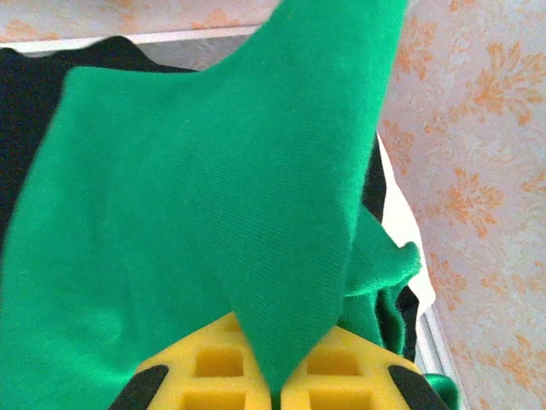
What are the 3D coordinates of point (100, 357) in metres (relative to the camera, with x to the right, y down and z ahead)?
(-0.079, 0.070, 0.149)

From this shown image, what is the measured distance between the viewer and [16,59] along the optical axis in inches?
7.05

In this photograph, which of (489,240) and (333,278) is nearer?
(333,278)

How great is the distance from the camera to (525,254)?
24.3 centimetres

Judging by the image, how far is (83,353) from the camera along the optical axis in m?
0.147

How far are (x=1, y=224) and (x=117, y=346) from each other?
0.081 metres

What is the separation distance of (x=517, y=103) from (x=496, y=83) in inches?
0.84

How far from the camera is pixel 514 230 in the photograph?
24.8cm

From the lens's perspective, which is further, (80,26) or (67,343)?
(80,26)

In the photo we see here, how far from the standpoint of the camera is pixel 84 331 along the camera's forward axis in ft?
0.489

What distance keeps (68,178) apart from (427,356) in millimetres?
315

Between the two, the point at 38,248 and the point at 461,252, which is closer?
the point at 38,248

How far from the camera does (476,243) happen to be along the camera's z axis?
28.2cm

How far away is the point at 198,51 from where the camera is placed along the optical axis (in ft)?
0.870

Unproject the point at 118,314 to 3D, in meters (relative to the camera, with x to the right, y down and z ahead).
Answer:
(-0.071, 0.051, 0.149)

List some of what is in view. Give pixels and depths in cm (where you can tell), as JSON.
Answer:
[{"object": "black t-shirt", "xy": [34, 94], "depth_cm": 17.6}, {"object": "green t-shirt", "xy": [196, 213]}]

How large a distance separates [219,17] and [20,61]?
6.18 inches

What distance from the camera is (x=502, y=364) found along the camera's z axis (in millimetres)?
283
